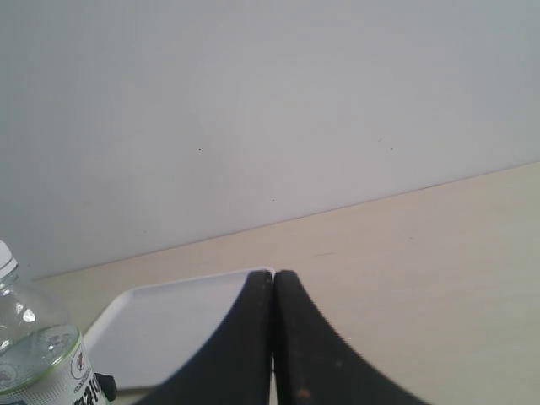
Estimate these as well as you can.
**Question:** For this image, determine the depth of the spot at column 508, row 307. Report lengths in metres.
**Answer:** Looking through the camera, the spot at column 508, row 307 is about 0.395 metres away.

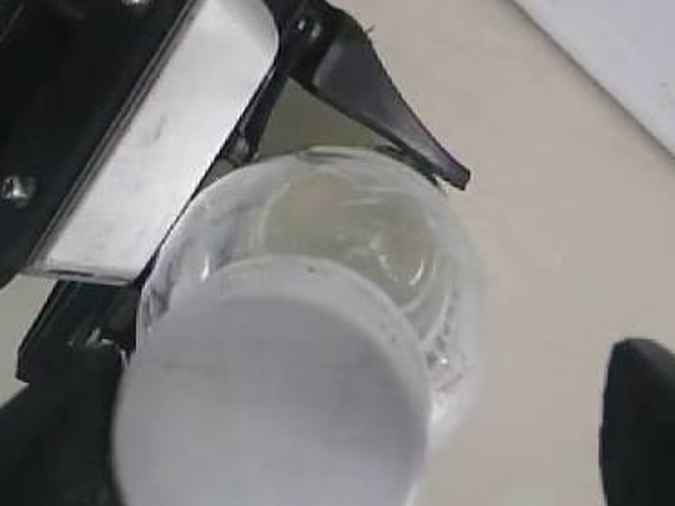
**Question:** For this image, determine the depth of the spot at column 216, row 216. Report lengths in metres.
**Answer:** Looking through the camera, the spot at column 216, row 216 is about 0.202 metres away.

